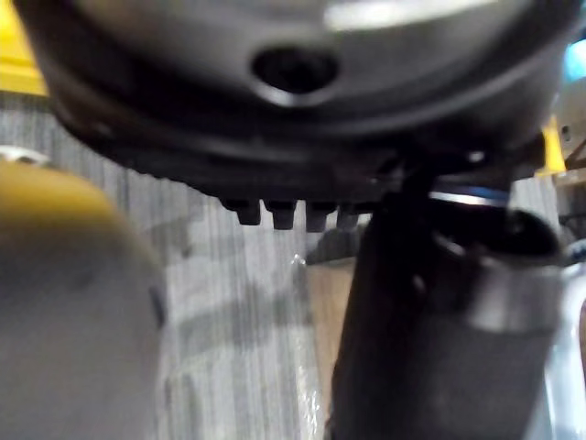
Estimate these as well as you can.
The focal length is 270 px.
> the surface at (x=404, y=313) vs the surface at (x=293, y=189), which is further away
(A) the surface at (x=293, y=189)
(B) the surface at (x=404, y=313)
(A) the surface at (x=293, y=189)
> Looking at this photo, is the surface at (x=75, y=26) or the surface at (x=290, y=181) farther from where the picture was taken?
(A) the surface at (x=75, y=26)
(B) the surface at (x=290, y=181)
(B) the surface at (x=290, y=181)
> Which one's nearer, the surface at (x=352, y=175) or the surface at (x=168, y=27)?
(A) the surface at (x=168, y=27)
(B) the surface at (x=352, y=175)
(A) the surface at (x=168, y=27)
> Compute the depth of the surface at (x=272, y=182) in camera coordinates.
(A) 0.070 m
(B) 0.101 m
(A) 0.070 m
